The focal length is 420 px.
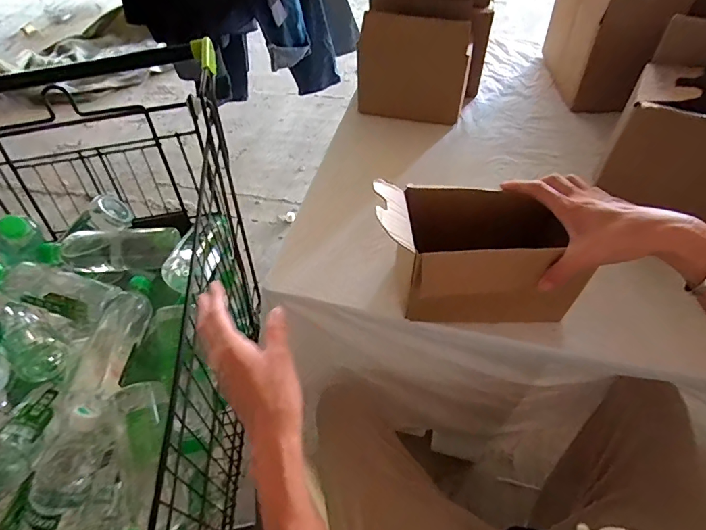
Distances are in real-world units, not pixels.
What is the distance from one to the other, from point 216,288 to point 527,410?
0.63m

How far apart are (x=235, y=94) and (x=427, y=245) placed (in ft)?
5.75

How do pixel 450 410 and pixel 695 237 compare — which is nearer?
pixel 695 237

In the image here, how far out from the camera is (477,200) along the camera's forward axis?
1.640ft

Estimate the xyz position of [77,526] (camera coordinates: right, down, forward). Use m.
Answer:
(-0.344, 0.327, 0.530)

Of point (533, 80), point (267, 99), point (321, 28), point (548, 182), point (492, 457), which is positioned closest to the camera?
point (548, 182)

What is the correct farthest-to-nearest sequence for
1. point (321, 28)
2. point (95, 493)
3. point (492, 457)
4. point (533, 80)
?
1. point (321, 28)
2. point (492, 457)
3. point (533, 80)
4. point (95, 493)

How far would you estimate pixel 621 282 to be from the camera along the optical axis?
55.6 cm

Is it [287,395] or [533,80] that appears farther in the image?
[533,80]

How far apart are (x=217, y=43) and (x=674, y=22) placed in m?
1.61

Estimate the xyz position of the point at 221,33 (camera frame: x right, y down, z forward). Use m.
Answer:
(-0.516, -0.907, 1.661)

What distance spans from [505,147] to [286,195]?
118.5 centimetres

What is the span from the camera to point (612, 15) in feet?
2.33

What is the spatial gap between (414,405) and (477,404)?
0.12 metres

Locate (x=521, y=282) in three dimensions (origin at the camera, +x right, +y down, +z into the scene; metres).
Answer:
(0.184, 0.019, 0.462)

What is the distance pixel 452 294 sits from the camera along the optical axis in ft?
1.56

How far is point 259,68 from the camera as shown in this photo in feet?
7.77

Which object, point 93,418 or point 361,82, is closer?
point 93,418

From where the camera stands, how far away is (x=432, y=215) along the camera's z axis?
50.2 cm

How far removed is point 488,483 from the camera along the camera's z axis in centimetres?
104.9

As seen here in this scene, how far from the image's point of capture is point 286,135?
83.95 inches

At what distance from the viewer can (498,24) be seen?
94.70 inches

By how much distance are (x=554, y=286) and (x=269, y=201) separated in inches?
57.20
